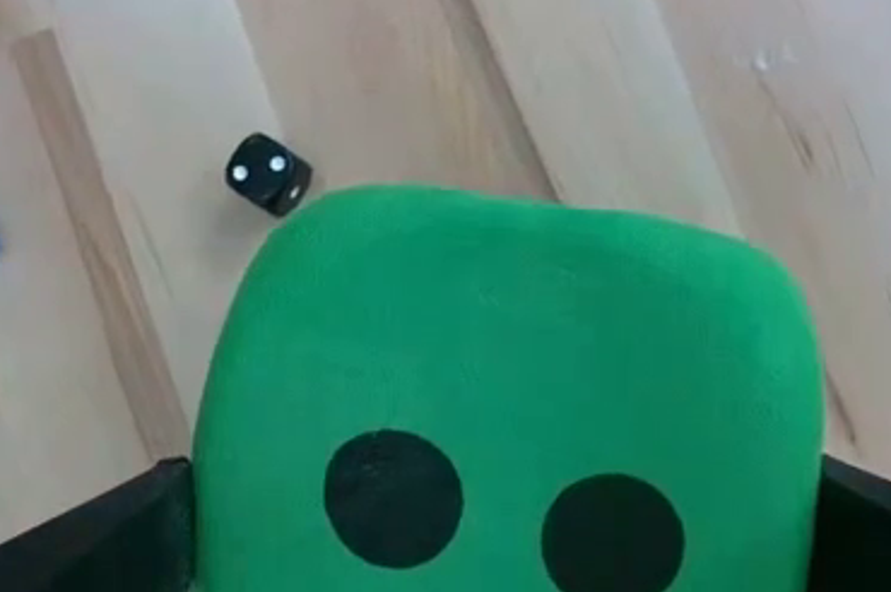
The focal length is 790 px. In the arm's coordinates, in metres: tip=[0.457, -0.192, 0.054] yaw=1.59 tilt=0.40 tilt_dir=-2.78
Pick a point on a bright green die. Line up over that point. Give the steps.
Bright green die: pixel (499, 494)
Where the gripper would land: (513, 504)
Error right in the picture ≈ 0.000 m
Error up in the picture ≈ 0.004 m
Picture right, in the arm's axes = (cos(yaw), sin(yaw)) = (cos(1.59), sin(1.59)) = (-0.019, 1.000)
Picture up, in the arm's axes = (-sin(yaw), cos(yaw)) = (-1.000, -0.019)
Move = error right * picture right + error up * picture up = 0.000 * (-0.019, 1.000) + 0.004 * (-1.000, -0.019) = (-0.004, 0.000) m
Goal = tip + move = (0.457, -0.192) + (-0.004, 0.000) = (0.453, -0.192) m
Distance to move = sqrt((-0.004)^2 + 0.000^2) = 0.004 m
Lined up to begin with (within 0.02 m)? 0.004 < 0.02, so yes
